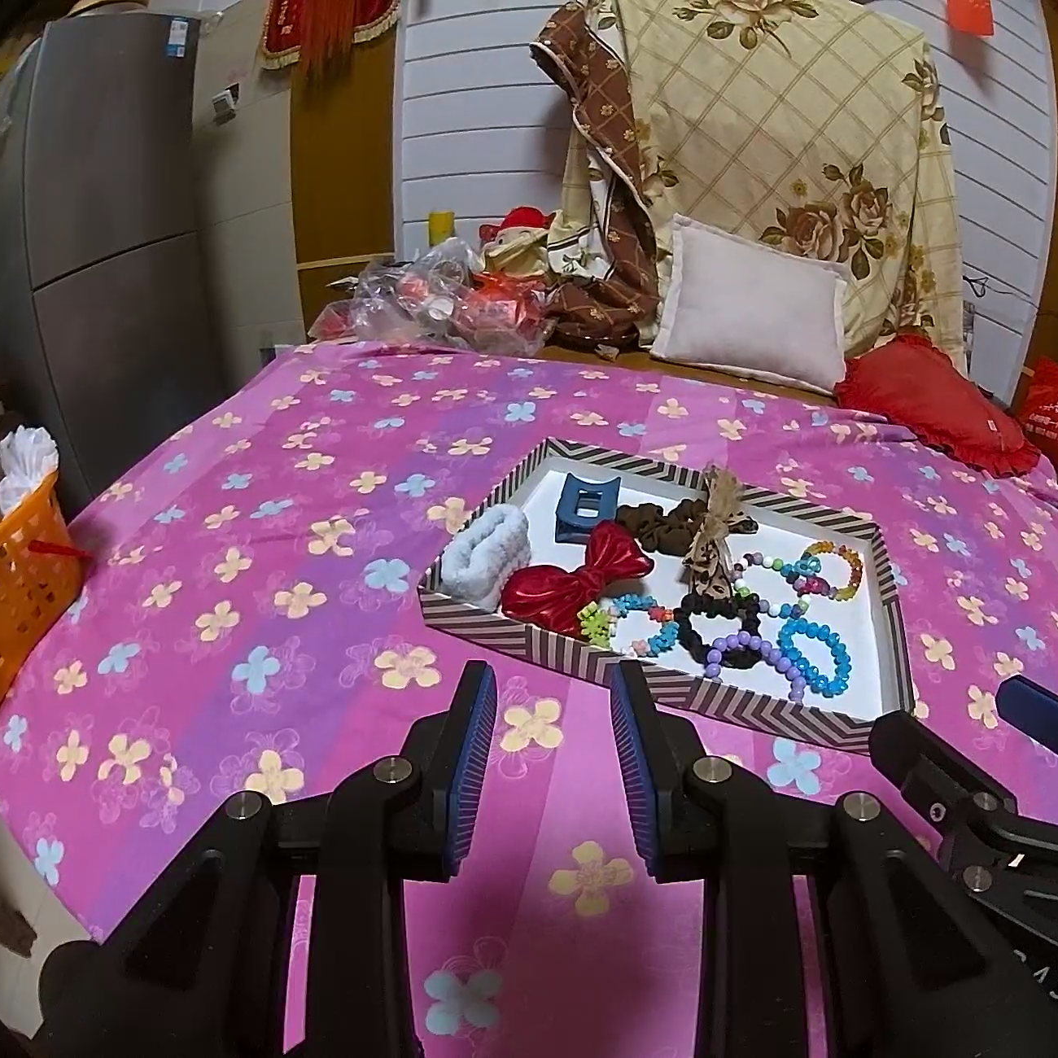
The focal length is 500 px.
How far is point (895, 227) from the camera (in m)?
0.72
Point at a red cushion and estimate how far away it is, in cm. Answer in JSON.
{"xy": [905, 380], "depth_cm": 72.1}
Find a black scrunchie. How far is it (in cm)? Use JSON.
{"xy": [697, 604], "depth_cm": 34.5}
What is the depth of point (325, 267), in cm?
115.2
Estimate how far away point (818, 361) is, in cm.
84.9
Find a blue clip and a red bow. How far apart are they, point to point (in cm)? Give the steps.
Blue clip: at (597, 497), depth ≈ 42.6 cm
Red bow: at (548, 596), depth ≈ 33.2 cm
Offset across the image ≈ 8.6 cm
Depth offset = 42.6 − 33.2 = 9.4 cm
Straight-line distance = √(offset across the image² + depth offset²) = √(8.6² + 9.4²) = 12.7 cm
